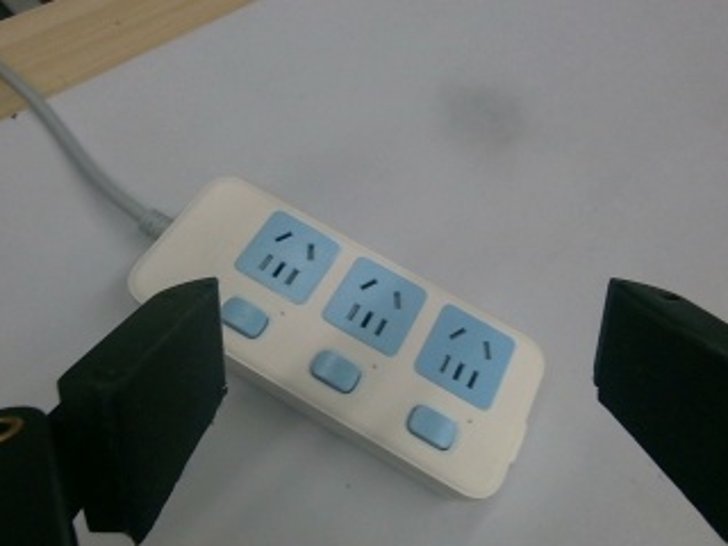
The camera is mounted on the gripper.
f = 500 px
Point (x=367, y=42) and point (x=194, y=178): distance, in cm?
14.5

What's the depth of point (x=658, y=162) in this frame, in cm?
30.1

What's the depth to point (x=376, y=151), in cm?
27.5

